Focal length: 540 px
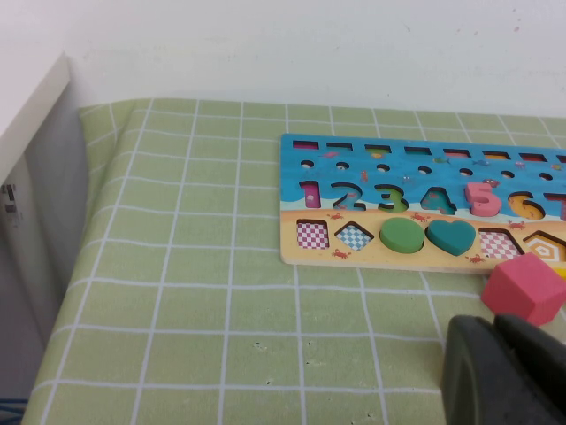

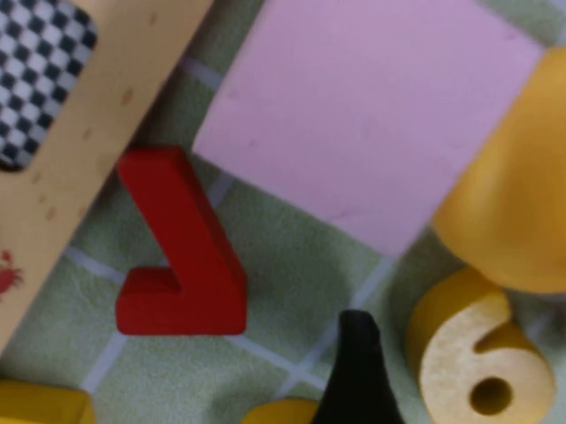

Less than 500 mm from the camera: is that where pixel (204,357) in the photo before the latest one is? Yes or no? yes
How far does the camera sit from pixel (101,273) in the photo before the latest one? 384 mm
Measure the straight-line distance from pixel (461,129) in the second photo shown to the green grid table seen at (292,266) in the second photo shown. 61 mm
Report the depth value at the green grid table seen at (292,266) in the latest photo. 129 mm
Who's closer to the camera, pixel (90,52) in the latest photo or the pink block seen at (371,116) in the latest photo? the pink block seen at (371,116) in the latest photo
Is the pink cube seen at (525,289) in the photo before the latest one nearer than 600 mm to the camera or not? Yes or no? yes
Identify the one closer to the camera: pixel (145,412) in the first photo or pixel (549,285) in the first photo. pixel (145,412) in the first photo
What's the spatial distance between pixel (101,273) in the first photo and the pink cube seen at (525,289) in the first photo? 290 mm
